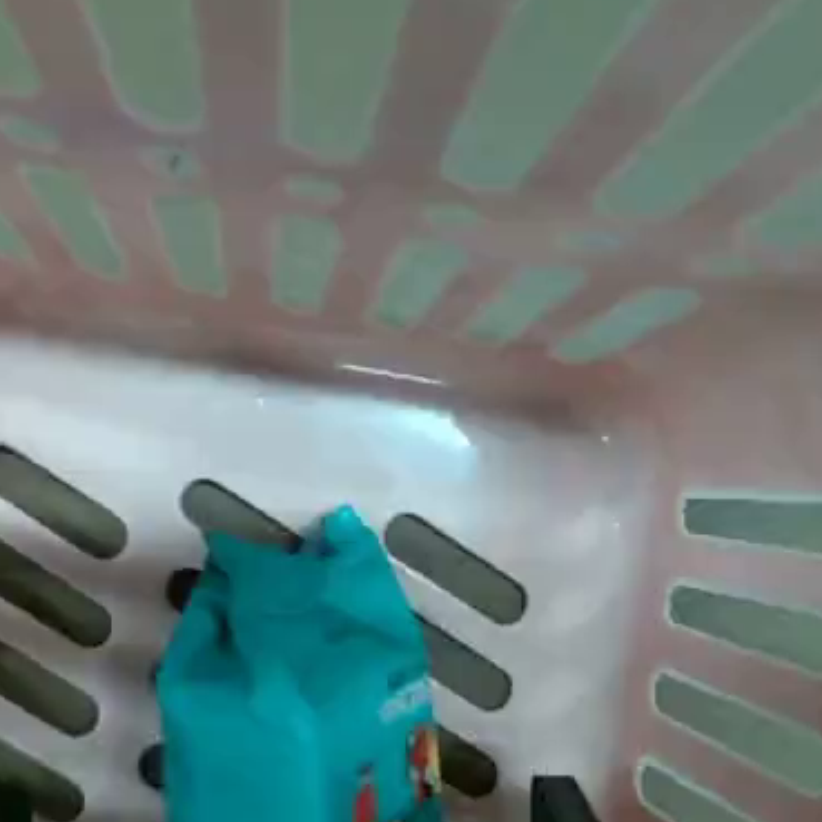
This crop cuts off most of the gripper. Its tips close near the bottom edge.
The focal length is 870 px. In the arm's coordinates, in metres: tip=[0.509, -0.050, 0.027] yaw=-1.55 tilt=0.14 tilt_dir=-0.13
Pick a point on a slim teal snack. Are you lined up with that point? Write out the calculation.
Slim teal snack: pixel (288, 805)
Where the gripper would land: (290, 787)
Offset right in the picture ≈ 0.001 m
Offset up in the picture ≈ 0.007 m (as if seen from straight overhead; perspective puts the point's pixel below the landing spot)
Picture right, in the arm's axes = (cos(yaw), sin(yaw)) = (cos(-1.55), sin(-1.55)) = (0.021, -1.000)
Picture up, in the arm's axes = (-sin(yaw), cos(yaw)) = (1.000, 0.021)
Move = offset right · picture right + offset up · picture up = 0.001 · (0.021, -1.000) + 0.007 · (1.000, 0.021) = (0.007, -0.001) m
Goal = tip + move = (0.509, -0.050) + (0.007, -0.001) = (0.516, -0.051) m
Length of the move = √(0.007² + (-0.001)²) = 0.007 m
Lined up (within 0.02 m)? 0.007 < 0.02, so yes
